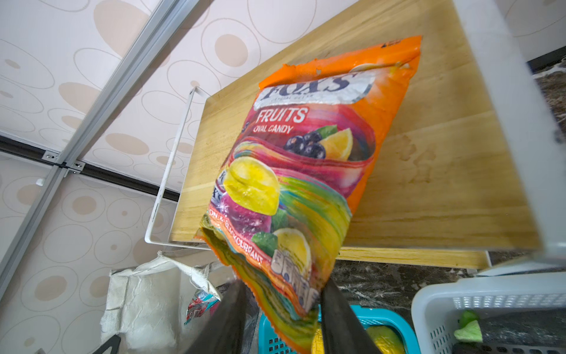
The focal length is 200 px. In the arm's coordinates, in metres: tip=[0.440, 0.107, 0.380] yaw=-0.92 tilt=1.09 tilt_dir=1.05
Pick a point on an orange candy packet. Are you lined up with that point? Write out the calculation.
Orange candy packet: pixel (306, 171)
Spot straight below the gripper: (280, 288)
Error right in the image ≈ 0.027 m
Error up in the image ≈ 0.042 m
Image right, in the arm's axes = (cos(yaw), sin(yaw)) = (cos(-0.92), sin(-0.92)) = (0.606, -0.796)
Image up, in the arm's axes = (-sin(yaw), cos(yaw)) = (0.796, 0.606)
Move = error right * image right + error up * image up = 0.027 * (0.606, -0.796) + 0.042 * (0.796, 0.606) = (0.050, 0.004) m
Target = tip + move = (0.440, 0.107) + (0.050, 0.004) = (0.490, 0.111) m
Distance to move = sqrt(0.050^2 + 0.004^2) = 0.050 m
Lined up (within 0.02 m)? 0.050 >= 0.02, so no
